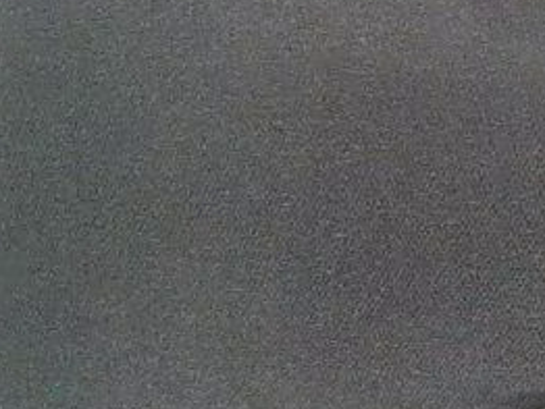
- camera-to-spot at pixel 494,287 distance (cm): 20.9
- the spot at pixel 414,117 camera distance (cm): 22.2
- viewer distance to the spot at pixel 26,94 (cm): 23.7
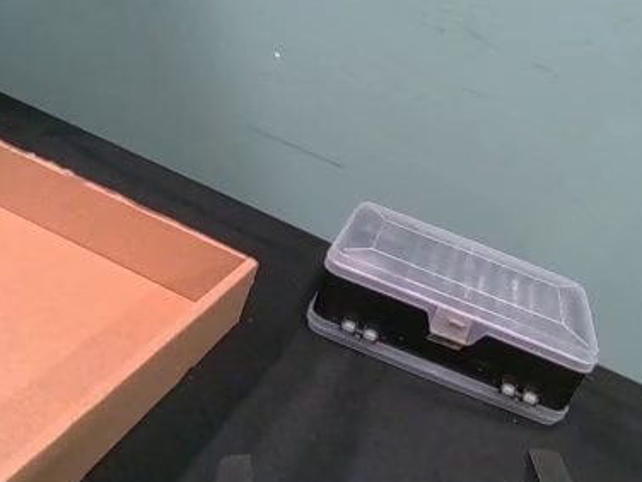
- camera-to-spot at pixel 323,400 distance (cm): 33.4
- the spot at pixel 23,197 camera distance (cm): 38.4
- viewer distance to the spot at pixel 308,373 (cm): 34.9
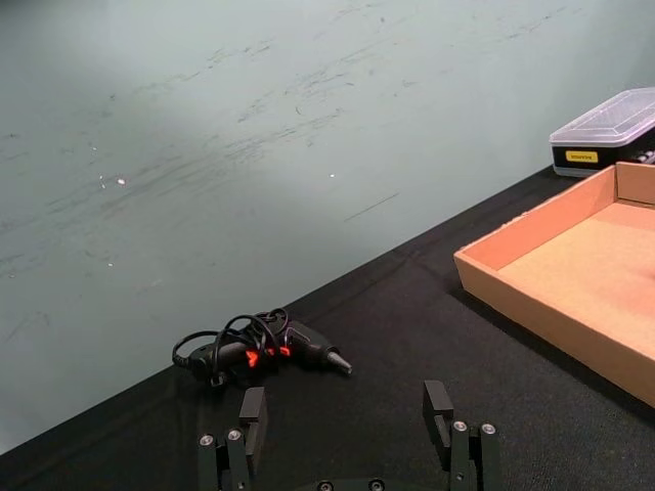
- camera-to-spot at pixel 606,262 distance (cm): 33.1
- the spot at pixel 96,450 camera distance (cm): 35.8
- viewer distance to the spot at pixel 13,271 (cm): 61.5
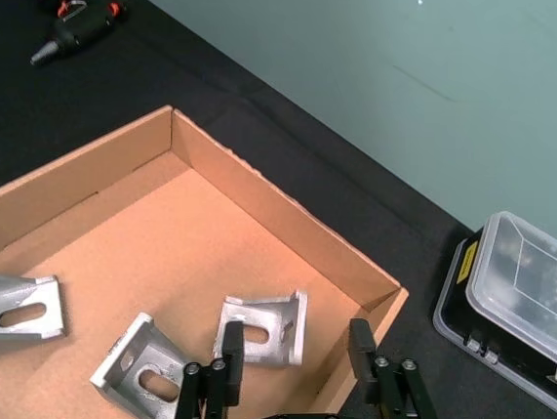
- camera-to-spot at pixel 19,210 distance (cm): 21.0
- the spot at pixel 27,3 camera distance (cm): 35.4
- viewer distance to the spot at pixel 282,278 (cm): 25.5
